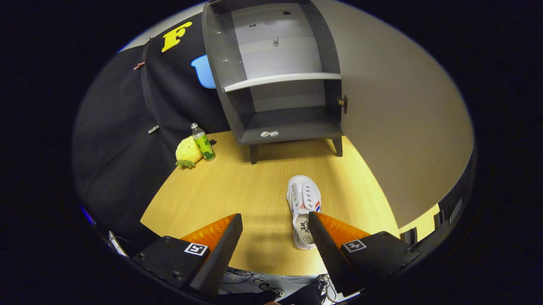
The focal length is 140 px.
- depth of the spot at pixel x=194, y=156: 57.9 cm
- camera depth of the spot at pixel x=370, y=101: 19.7 cm
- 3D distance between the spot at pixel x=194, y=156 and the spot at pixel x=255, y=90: 46.3 cm
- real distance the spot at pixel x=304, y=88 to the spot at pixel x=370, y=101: 45.6 cm
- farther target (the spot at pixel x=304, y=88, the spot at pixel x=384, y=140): the spot at pixel x=304, y=88
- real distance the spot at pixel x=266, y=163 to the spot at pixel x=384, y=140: 40.0 cm
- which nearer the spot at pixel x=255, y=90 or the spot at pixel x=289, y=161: the spot at pixel x=289, y=161
